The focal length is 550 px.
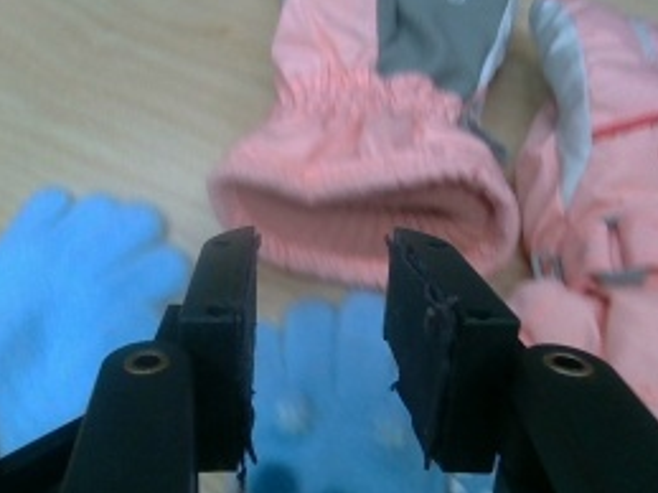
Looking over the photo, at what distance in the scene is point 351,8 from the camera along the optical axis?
0.22m

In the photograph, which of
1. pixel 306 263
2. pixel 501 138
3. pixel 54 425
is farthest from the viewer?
pixel 501 138

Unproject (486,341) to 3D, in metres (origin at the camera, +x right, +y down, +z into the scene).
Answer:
(0.020, 0.012, 0.073)

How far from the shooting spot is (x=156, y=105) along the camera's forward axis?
0.805 feet

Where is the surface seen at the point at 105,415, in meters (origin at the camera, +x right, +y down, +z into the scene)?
(-0.026, 0.019, 0.060)

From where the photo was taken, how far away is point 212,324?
0.242 feet

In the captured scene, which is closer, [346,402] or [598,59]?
[346,402]

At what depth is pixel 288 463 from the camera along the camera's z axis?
0.516 feet

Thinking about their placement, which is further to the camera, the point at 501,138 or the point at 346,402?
the point at 501,138

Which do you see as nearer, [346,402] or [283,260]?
[346,402]

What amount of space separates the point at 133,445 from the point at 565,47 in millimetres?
207

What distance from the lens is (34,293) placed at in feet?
0.58

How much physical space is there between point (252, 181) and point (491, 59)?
0.12m

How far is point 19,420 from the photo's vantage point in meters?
0.15

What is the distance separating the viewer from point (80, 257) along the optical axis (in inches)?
7.38

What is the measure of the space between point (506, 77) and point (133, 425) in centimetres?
25.7

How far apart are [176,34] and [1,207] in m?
0.12

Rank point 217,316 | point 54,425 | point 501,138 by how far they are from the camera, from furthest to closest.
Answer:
point 501,138, point 54,425, point 217,316

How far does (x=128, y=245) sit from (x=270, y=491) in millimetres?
98

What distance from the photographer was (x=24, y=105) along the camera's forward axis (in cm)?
24.0

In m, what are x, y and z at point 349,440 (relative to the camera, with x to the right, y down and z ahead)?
(0.005, 0.057, 0.162)

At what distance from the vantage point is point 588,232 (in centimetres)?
17.2

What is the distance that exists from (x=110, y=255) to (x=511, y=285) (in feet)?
0.47
